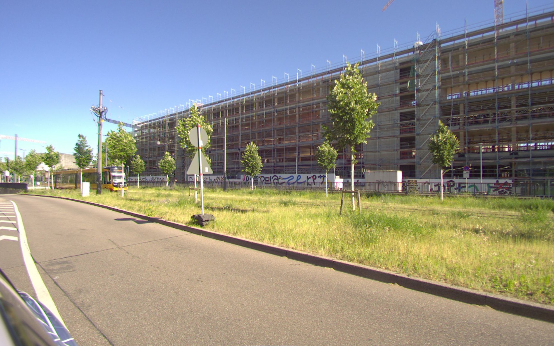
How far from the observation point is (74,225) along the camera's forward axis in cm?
929

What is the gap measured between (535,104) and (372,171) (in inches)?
933

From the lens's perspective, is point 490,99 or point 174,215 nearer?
point 174,215

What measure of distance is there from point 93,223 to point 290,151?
5588 centimetres

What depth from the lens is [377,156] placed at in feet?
149

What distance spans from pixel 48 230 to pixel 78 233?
136cm

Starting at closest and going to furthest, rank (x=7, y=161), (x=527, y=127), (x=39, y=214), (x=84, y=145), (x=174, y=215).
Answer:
(x=174, y=215)
(x=39, y=214)
(x=84, y=145)
(x=527, y=127)
(x=7, y=161)

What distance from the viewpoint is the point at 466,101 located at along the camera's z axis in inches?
1495

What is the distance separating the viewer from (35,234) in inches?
311

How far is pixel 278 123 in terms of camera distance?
6924cm

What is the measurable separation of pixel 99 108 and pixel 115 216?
1939cm

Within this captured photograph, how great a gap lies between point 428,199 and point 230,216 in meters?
17.7

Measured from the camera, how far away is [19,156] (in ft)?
161

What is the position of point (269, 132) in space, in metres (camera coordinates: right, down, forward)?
(-0.61, -8.22, 61.14)

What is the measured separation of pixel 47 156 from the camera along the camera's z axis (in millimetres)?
35472

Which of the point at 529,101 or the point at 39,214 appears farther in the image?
the point at 529,101

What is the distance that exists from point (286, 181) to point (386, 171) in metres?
16.2

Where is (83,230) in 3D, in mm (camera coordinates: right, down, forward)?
(-5459, 1649, 8289)

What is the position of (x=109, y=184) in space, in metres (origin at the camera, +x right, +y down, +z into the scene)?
(-21.22, 1.54, 37.39)

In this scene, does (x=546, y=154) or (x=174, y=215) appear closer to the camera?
(x=174, y=215)

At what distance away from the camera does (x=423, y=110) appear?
41477 millimetres

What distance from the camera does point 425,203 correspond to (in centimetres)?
2019

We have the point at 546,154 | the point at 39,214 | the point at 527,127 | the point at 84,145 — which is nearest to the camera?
the point at 39,214
